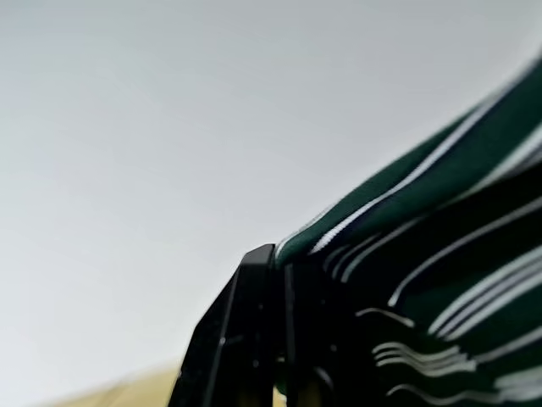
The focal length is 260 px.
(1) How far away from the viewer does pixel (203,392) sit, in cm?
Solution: about 4.8 centimetres
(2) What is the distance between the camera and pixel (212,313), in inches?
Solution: about 2.5 inches
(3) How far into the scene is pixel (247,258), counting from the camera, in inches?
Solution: about 3.2 inches
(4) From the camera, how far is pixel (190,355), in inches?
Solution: about 2.2 inches
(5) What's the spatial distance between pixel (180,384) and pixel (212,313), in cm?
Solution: about 1.6 centimetres
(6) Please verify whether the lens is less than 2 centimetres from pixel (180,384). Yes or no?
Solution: no
